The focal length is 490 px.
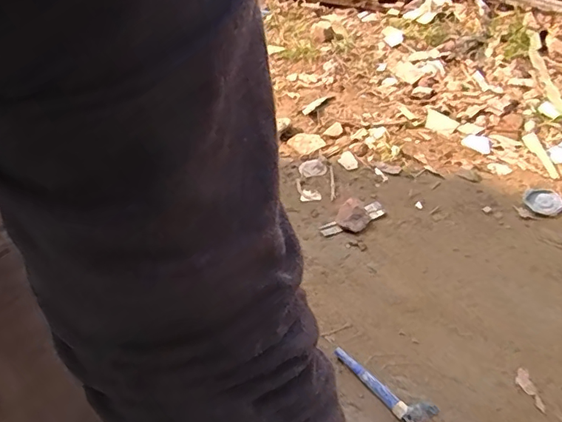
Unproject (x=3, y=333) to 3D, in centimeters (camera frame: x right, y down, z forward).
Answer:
(-19.3, 8.5, 33.2)

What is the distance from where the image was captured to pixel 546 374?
0.61 meters

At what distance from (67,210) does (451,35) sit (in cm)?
116.6

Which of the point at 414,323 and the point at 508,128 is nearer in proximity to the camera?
the point at 414,323

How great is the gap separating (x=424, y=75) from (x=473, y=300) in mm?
562

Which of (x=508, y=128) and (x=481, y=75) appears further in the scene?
(x=481, y=75)

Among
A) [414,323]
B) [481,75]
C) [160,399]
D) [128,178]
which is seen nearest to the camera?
[128,178]

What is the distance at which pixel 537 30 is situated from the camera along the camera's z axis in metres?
1.12

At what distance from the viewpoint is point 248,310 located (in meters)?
0.18

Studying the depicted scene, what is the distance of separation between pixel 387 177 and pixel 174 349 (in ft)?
2.50

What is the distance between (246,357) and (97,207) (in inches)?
3.07

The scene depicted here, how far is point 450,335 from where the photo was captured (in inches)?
25.41

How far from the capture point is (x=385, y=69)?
1.11m

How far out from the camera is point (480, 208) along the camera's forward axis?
0.82 m

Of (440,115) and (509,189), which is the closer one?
(509,189)

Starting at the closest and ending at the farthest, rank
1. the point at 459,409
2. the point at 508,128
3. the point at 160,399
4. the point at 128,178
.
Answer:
the point at 128,178 → the point at 160,399 → the point at 459,409 → the point at 508,128

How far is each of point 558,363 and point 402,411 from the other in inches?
8.34

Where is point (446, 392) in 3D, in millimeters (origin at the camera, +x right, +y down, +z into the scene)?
(193, 212, 588)

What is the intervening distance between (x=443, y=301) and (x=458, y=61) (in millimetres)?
626

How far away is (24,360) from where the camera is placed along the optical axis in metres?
0.32

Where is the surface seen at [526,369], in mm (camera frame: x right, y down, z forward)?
(294, 191, 609)

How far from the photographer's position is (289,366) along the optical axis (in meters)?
0.20

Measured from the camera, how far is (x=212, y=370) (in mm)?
175
